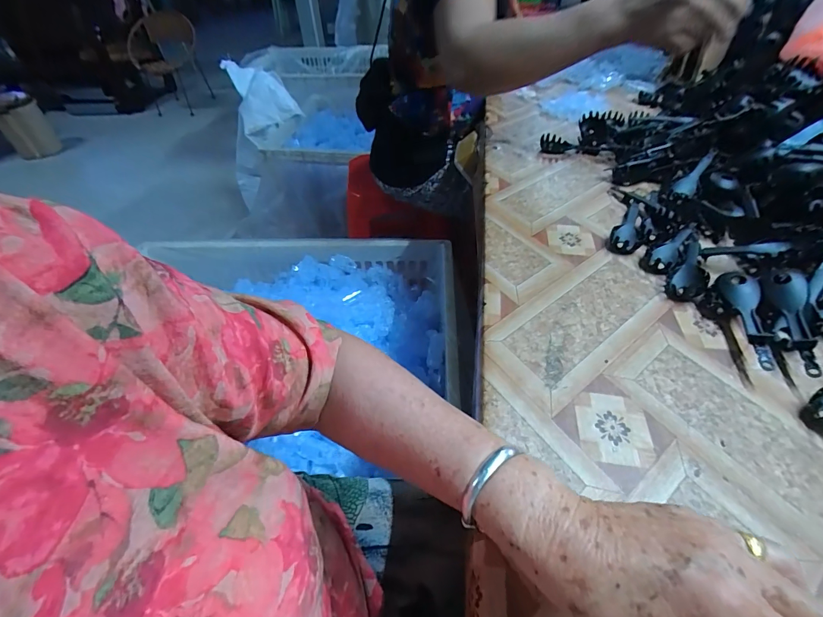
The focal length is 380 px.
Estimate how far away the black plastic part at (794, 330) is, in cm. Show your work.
Edge pixels: (792, 269), (808, 376)
True size: about 10.1 cm
Size in pixels = sqrt((808 - 792)^2 + (376 - 269)^2) = 108 px
Depth = focal length * true size / size in pixels = 380 * 10.1 / 108 = 35.5 cm
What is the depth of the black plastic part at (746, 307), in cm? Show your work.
Edge pixels: (721, 274), (775, 367)
True size: about 10.3 cm
Size in pixels = sqrt((775 - 721)^2 + (367 - 274)^2) = 108 px
Depth = focal length * true size / size in pixels = 380 * 10.3 / 108 = 36.2 cm
